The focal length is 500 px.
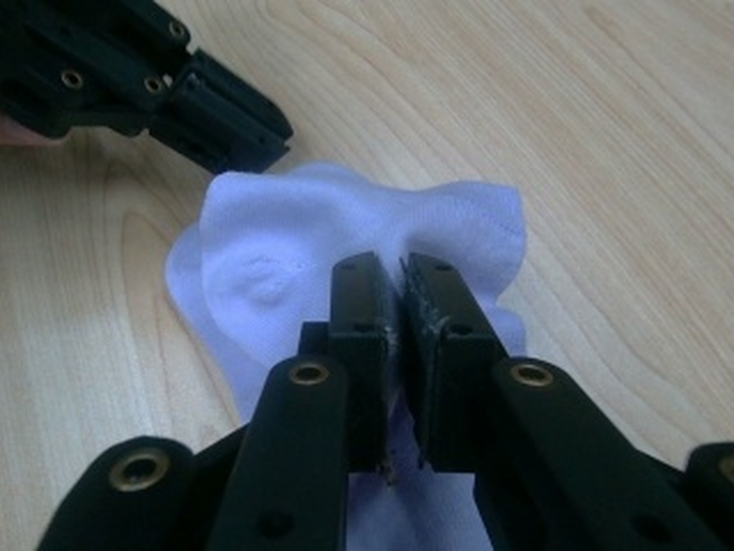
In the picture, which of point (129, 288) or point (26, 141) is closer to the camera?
point (26, 141)

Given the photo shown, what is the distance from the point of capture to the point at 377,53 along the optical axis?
22.2cm

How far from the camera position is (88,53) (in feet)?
0.416

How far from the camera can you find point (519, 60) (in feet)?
0.723

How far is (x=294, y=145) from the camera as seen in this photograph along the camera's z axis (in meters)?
0.197

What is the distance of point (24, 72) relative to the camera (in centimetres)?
12.2

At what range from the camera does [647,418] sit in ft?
0.488

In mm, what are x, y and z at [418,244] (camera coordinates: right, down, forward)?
(11, -6, 105)

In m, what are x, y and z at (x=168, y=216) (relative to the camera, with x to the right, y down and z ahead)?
(-0.074, -0.022, 0.182)

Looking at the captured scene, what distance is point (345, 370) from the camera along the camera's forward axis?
7.1cm

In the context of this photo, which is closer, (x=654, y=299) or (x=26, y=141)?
(x=26, y=141)

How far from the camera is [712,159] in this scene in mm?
194

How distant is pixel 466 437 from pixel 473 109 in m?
0.161

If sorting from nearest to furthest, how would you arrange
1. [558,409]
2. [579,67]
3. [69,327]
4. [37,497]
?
[558,409] < [37,497] < [69,327] < [579,67]

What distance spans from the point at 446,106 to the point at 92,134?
0.482 ft

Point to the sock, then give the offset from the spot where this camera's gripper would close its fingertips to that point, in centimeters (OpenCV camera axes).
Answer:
(315, 246), offset (-1.4, -1.3, -0.2)

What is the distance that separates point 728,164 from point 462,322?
0.173 meters

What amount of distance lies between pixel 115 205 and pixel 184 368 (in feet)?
0.241
